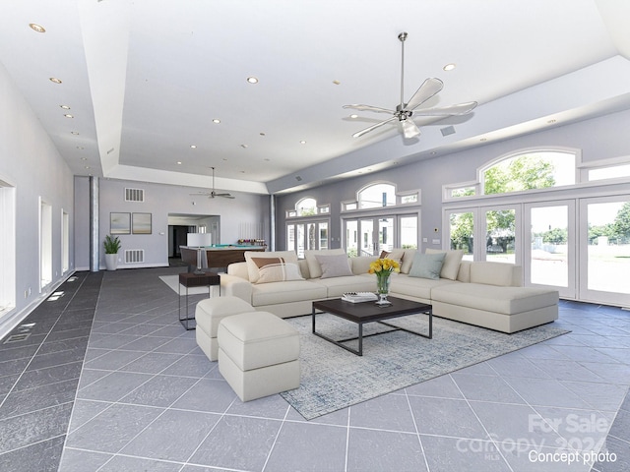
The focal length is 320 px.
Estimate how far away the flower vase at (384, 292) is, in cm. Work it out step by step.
Opposite edges: (383, 274), (382, 306)
True size ≈ 37.0 cm
Apparent size = √((383 - 382)² + (306 - 274)²) = 32 px
Depth = focal length · true size / apparent size = 320 · 37.0 / 32 = 370.0 cm
